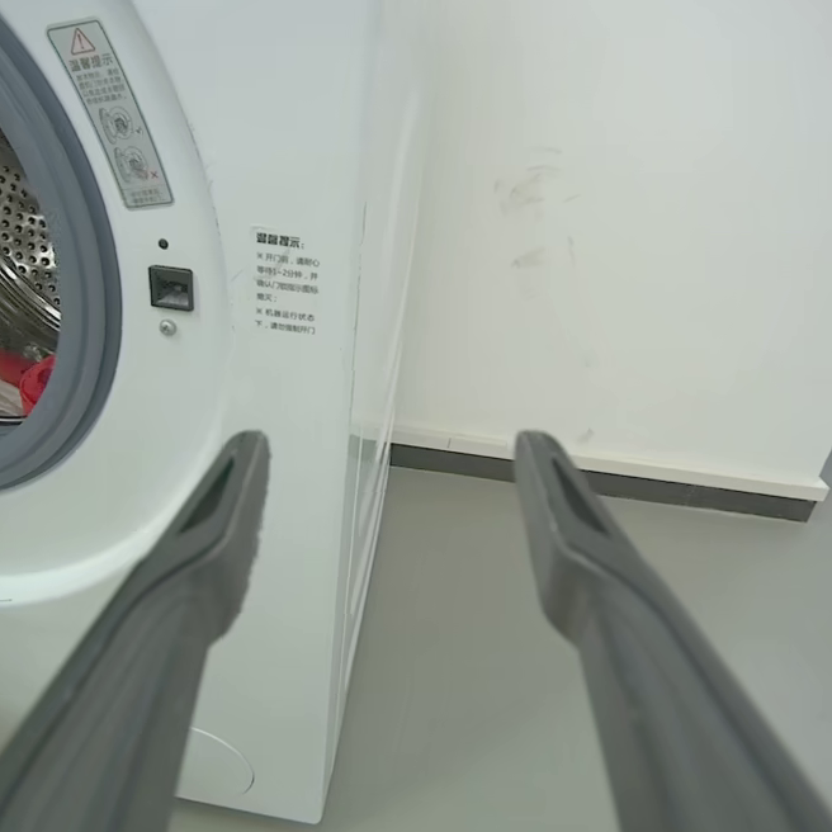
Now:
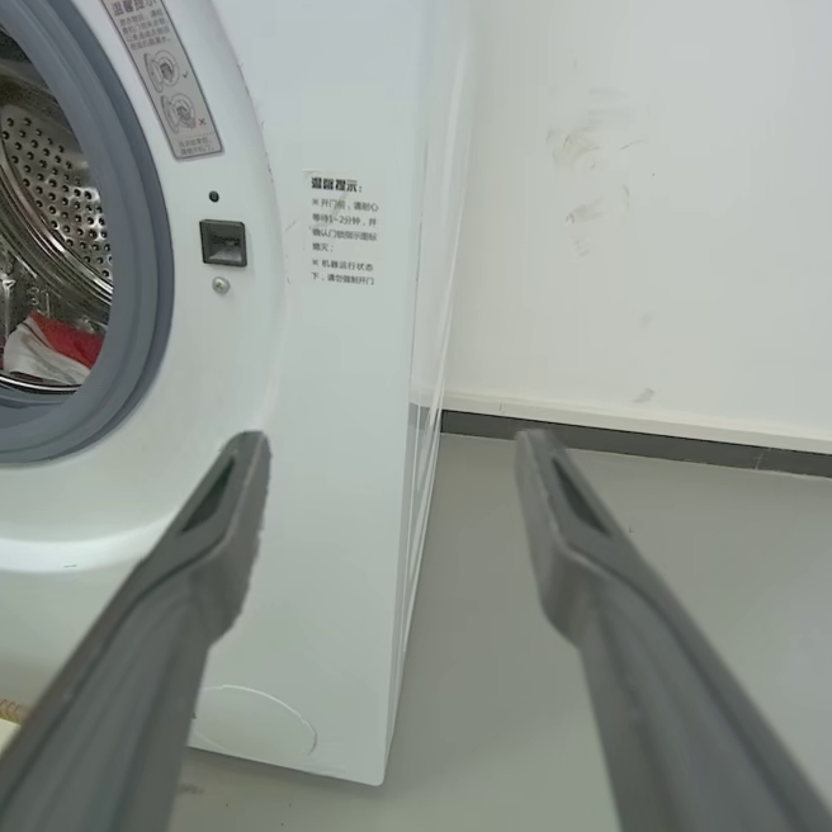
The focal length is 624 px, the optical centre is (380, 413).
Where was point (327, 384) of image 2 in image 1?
[269, 426]
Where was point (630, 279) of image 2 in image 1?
[573, 323]
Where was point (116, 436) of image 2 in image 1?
[58, 470]
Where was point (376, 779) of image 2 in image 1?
[314, 817]
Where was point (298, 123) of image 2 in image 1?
[245, 182]
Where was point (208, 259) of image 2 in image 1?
[156, 302]
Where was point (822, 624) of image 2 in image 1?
[750, 657]
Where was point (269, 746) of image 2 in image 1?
[206, 784]
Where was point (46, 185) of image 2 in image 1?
[0, 212]
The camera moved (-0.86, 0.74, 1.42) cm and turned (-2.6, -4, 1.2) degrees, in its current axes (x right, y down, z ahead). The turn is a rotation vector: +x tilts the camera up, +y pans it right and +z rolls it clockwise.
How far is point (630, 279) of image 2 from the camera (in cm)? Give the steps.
Match in image 1: (573, 323)
Lens distortion: small
With the camera's turn undone = (573, 323) rotated by (2.6, 4, -1.2) degrees = (621, 287)
Shift in x = 621 - 630 = -9 px, too small to triangulate
Depth by eye: about 85.8 cm
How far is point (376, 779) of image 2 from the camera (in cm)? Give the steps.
Match in image 1: (314, 817)
Lens distortion: small
With the camera's turn undone = (314, 817) rotated by (2.6, 4, -1.2) degrees = (367, 777)
Shift in x = 367 - 376 = -9 px, too small to triangulate
Depth by eye: about 52.8 cm
